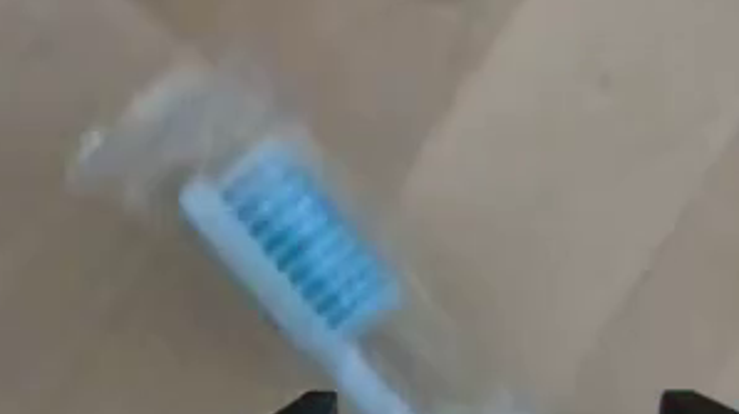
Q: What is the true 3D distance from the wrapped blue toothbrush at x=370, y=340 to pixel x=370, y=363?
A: Approximately 0.3 centimetres
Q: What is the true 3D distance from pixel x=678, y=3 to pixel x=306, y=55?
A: Approximately 6.6 centimetres
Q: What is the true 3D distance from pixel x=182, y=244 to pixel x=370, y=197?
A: Approximately 2.8 centimetres
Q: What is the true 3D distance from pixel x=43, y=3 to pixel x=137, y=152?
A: Approximately 2.2 centimetres
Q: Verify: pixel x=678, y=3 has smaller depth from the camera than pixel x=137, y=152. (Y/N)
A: N
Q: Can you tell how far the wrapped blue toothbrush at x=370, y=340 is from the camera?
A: Approximately 12.4 centimetres
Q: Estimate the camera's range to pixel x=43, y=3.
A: Approximately 10.7 centimetres
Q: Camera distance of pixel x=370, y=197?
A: Approximately 12.2 centimetres
